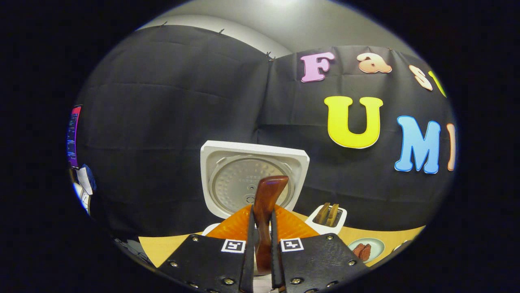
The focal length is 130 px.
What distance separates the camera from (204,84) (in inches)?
29.02

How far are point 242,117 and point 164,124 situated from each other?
0.577 meters

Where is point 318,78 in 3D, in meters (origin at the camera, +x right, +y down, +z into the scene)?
(0.422, -0.581, 0.749)

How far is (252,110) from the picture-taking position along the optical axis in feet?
3.371

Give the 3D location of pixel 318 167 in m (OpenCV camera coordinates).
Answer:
(0.341, 0.124, 0.699)

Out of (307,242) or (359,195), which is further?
(359,195)

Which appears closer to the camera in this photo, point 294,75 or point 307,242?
point 307,242

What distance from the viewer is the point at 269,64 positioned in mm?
1147

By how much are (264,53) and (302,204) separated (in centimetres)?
170.2

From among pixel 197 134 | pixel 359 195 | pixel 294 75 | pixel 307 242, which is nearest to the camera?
pixel 307 242

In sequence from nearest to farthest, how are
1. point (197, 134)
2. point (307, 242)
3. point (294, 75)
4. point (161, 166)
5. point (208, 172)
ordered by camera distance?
point (307, 242) → point (208, 172) → point (161, 166) → point (197, 134) → point (294, 75)

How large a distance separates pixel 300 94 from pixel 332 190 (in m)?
0.745

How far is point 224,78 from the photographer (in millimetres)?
830

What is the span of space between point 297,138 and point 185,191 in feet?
2.777

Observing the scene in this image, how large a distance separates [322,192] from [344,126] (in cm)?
44.7

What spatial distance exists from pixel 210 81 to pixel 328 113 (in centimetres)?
82.7

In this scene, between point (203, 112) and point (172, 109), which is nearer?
point (172, 109)

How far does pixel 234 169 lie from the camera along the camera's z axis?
0.278 meters

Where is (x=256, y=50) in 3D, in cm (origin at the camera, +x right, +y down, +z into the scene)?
(-4.0, -119.0, 101.2)

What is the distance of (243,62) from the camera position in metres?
0.923

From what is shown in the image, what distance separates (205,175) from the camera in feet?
0.860

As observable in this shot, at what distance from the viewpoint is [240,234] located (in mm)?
74

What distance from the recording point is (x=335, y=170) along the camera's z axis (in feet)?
2.056
